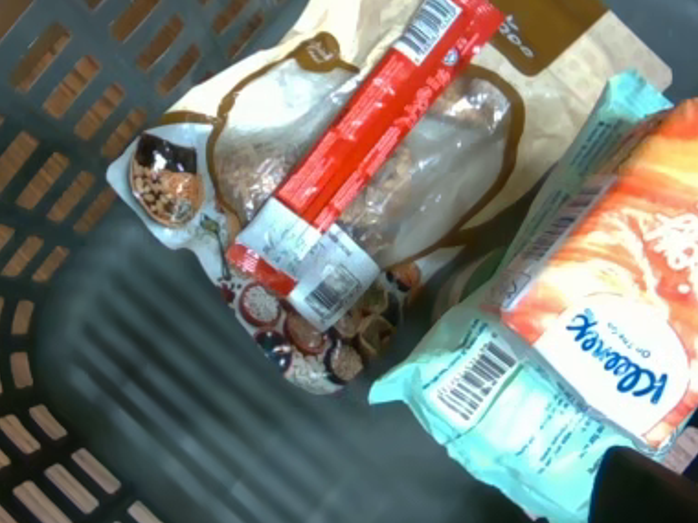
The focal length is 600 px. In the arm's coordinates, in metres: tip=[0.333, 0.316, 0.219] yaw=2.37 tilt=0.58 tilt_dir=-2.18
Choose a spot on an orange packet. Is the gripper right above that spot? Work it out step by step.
Orange packet: at (695, 239)
Where the gripper would land: (304, 387)
Error right in the image ≈ 0.101 m
Error up in the image ≈ 0.047 m
Image right, in the arm's axes = (cos(yaw), sin(yaw)) = (cos(2.37), sin(2.37)) = (-0.717, 0.697)
Image up, in the arm's axes = (-sin(yaw), cos(yaw)) = (-0.697, -0.717)
Move = error right · image right + error up · image up = 0.101 · (-0.717, 0.697) + 0.047 · (-0.697, -0.717) = (-0.105, 0.037) m
Target = tip + move = (0.333, 0.316) + (-0.105, 0.037) = (0.228, 0.353) m
Length of the move = √((-0.105)² + 0.037²) = 0.111 m
Lined up (within 0.02 m)? 0.111 ≥ 0.02, so no
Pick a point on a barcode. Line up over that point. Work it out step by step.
Barcode: at (438, 13)
Where the gripper would land: (304, 387)
Error right in the image ≈ 0.059 m
Error up in the image ≈ 0.163 m
Image right, in the arm's axes = (cos(yaw), sin(yaw)) = (cos(2.37), sin(2.37)) = (-0.717, 0.697)
Image up, in the arm's axes = (-sin(yaw), cos(yaw)) = (-0.697, -0.717)
Move = error right · image right + error up · image up = 0.059 · (-0.717, 0.697) + 0.163 · (-0.697, -0.717) = (-0.156, -0.076) m
Target = tip + move = (0.333, 0.316) + (-0.156, -0.076) = (0.177, 0.240) m
Length of the move = √((-0.156)² + (-0.076)²) = 0.174 m
Lined up already (within 0.02 m)? 0.174 ≥ 0.02, so no
